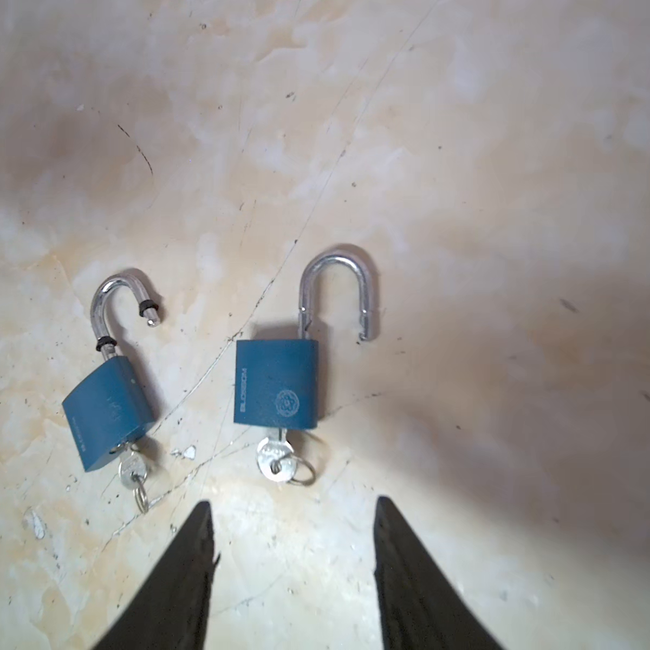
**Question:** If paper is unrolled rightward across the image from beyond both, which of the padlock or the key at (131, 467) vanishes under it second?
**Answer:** the padlock

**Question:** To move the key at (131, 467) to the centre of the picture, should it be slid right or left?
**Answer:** right

